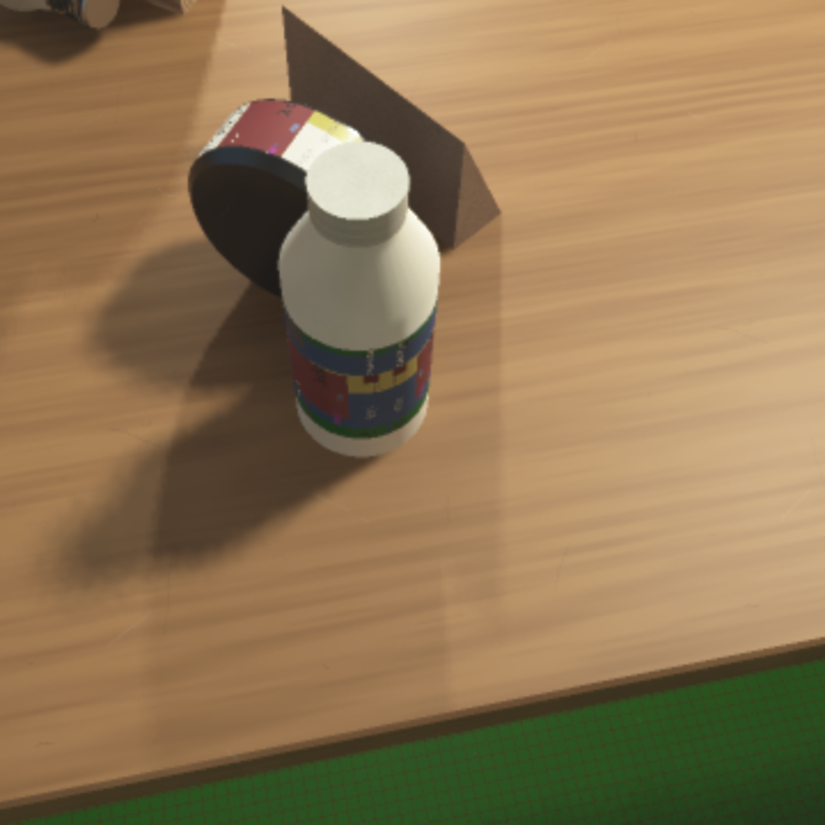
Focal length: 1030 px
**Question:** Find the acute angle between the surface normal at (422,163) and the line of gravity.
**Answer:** 90 deg

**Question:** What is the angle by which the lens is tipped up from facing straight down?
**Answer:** 30 deg

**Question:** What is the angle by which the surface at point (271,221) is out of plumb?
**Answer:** 0 deg

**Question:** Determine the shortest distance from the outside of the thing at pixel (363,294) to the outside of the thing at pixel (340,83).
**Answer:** 5.8 centimetres

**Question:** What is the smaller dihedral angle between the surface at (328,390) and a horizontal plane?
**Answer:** 90 deg

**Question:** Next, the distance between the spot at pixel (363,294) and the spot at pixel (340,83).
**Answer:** 15.7 centimetres

